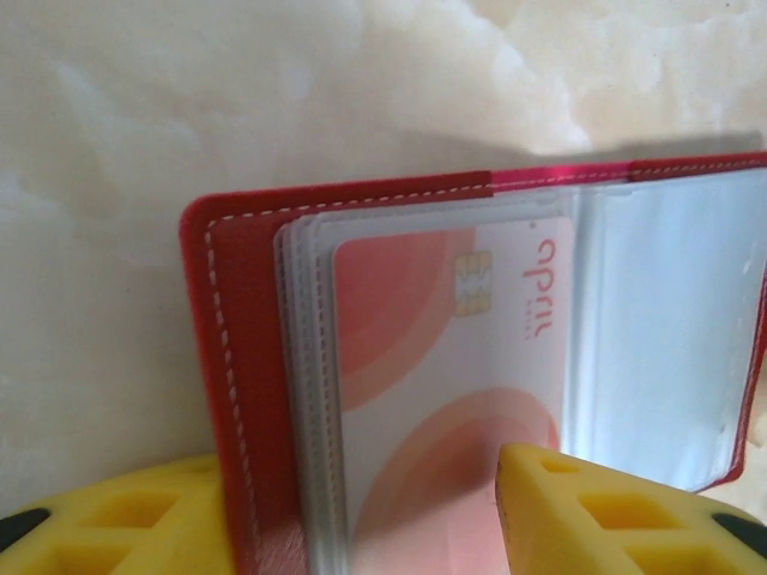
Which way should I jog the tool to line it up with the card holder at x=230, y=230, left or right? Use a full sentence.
With the gripper as reference, the card holder at x=230, y=230 sits to the left.

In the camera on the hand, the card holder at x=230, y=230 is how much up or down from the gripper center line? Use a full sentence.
In the gripper's frame, the card holder at x=230, y=230 sits relative to its pointing line, up or down, at 0.049 m up.

